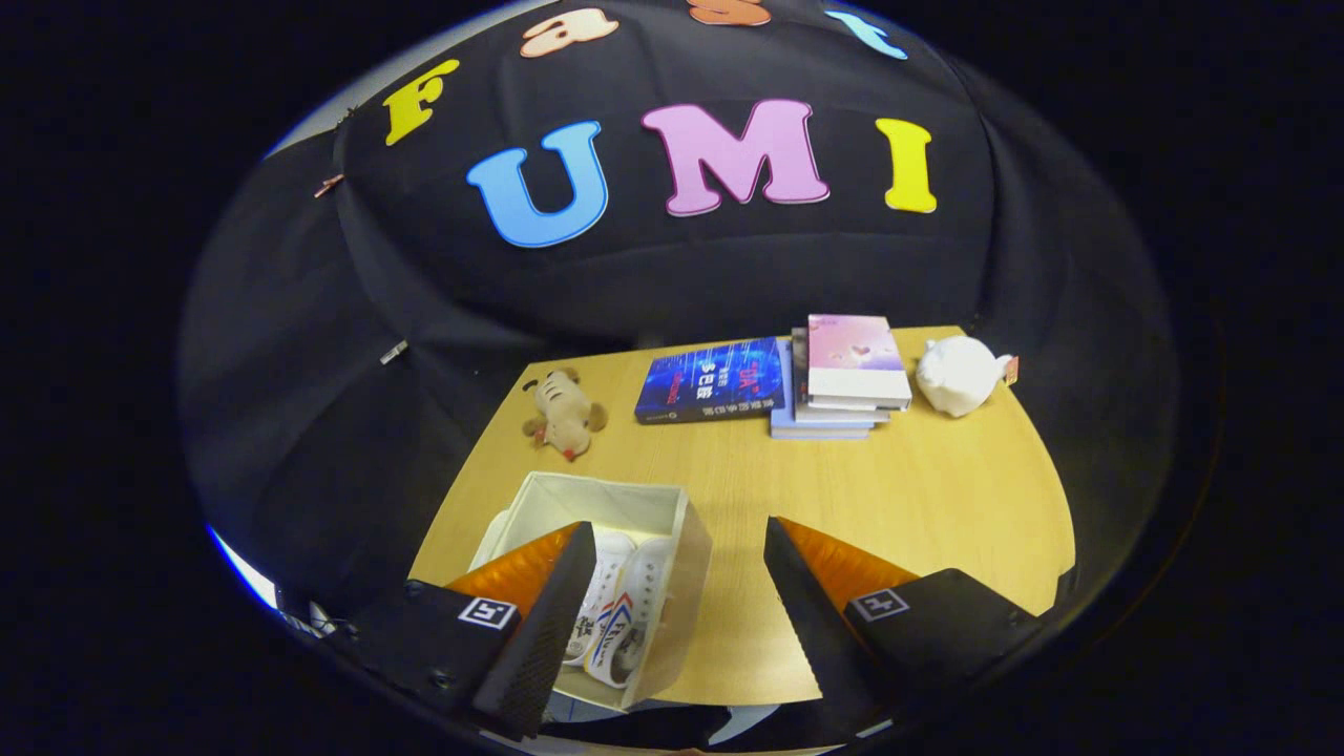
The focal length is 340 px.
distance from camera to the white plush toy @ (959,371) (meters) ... 0.42
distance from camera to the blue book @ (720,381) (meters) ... 0.59
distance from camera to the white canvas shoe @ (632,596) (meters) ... 0.36
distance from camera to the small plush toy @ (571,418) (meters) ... 0.62
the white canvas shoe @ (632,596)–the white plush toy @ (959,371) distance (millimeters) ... 615
